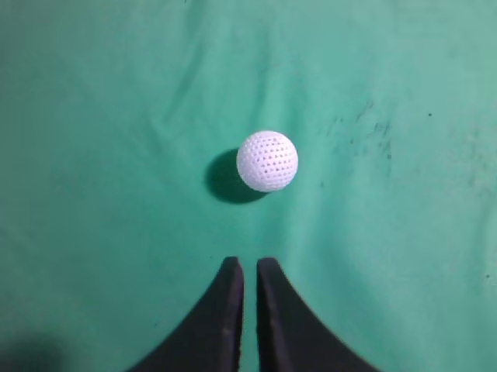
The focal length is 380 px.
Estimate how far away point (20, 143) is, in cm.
27.9
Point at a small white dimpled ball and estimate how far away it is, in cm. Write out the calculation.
Location: (266, 156)
Edges: (237, 161), (297, 161)
Size in the image = 297 - 237 = 60 px
True size ≈ 3.8 cm
Distance from the camera = focal length × true size / size in the image = 380 × 3.8 / 60 = 24.1 cm
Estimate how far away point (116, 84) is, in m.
0.292
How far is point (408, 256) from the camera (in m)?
0.259
